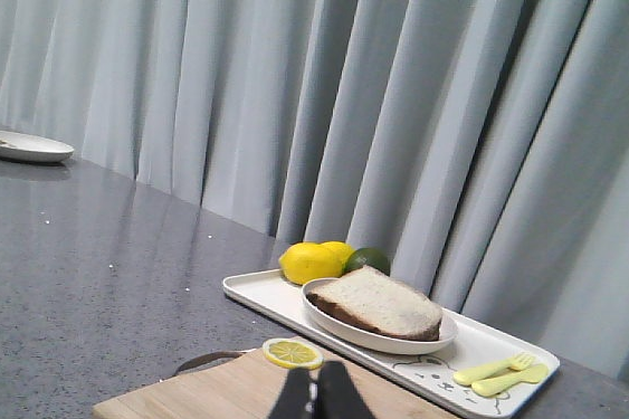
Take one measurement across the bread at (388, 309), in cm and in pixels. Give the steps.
True span ≈ 14.2 cm
Opposite edges: (330, 281), (438, 334)
Span in pixels = √((438 - 330)² + (334 - 281)²) = 120 px
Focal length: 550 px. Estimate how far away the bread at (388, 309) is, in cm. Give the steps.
Depth = focal length · true span / span in pixels = 550 · 14.2 / 120 = 65.1 cm
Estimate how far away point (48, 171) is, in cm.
116.2
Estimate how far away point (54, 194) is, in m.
0.970
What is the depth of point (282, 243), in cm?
100.2
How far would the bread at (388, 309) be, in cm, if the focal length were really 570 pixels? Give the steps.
Depth = focal length · true span / span in pixels = 570 · 14.2 / 120 = 67.5 cm
